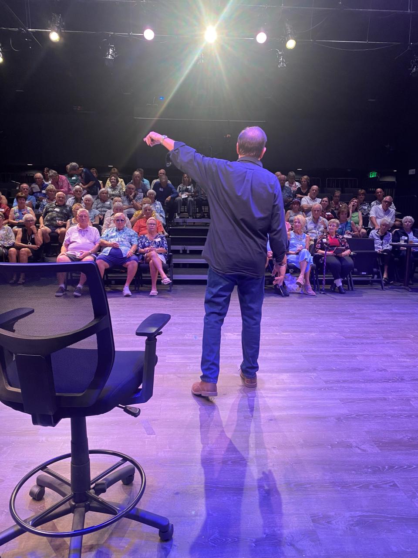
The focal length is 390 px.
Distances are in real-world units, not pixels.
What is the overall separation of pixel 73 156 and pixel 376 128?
971 cm

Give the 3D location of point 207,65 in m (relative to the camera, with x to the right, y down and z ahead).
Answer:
(-0.04, -5.92, 10.92)

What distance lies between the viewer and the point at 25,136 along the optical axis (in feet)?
40.6

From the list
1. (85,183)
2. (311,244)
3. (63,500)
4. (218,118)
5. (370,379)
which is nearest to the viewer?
(63,500)

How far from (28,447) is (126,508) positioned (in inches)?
30.9

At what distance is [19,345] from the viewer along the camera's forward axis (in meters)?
1.21

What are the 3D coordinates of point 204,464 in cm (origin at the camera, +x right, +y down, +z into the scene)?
(-2, 84, 178)

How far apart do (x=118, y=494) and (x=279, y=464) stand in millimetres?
717

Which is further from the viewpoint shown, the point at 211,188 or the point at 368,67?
the point at 368,67

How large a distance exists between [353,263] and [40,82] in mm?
9973

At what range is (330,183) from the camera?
1248 centimetres

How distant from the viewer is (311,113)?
40.6ft

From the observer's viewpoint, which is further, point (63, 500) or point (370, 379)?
point (370, 379)

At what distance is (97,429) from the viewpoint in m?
2.05

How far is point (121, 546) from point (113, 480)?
0.24 metres

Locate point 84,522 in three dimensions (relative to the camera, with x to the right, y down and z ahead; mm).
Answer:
(-445, 869, 1408)

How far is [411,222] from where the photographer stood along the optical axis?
264 inches

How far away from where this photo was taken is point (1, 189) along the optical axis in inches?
371

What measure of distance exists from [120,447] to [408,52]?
10.5 meters

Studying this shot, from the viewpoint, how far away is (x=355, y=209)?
26.3 feet

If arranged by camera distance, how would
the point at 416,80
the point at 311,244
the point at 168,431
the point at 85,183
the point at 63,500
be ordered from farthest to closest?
1. the point at 416,80
2. the point at 85,183
3. the point at 311,244
4. the point at 168,431
5. the point at 63,500

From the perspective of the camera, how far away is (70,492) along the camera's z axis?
149cm

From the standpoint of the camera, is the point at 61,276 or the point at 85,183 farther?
the point at 85,183
